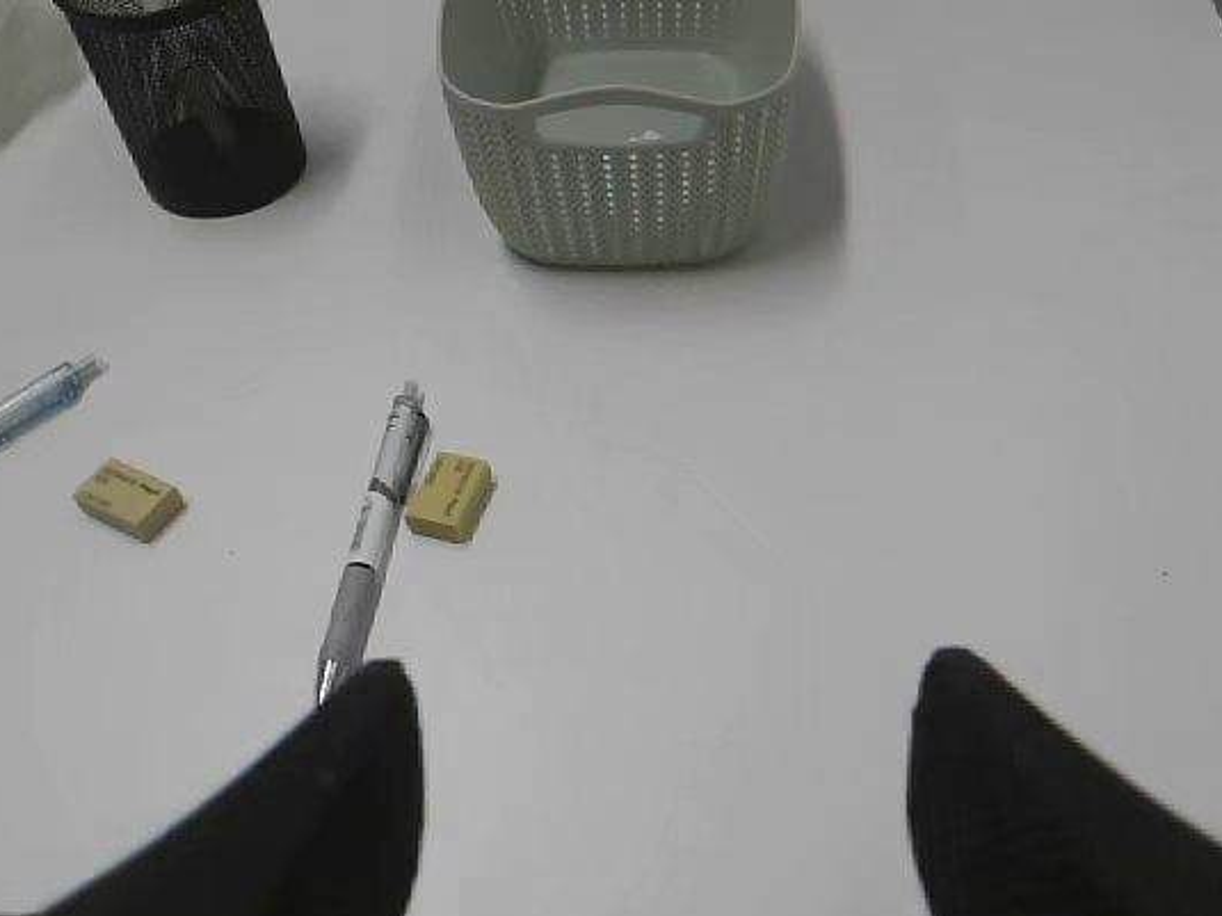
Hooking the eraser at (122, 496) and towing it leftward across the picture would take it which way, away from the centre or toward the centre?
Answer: away from the centre
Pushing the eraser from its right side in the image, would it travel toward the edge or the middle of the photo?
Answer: the edge
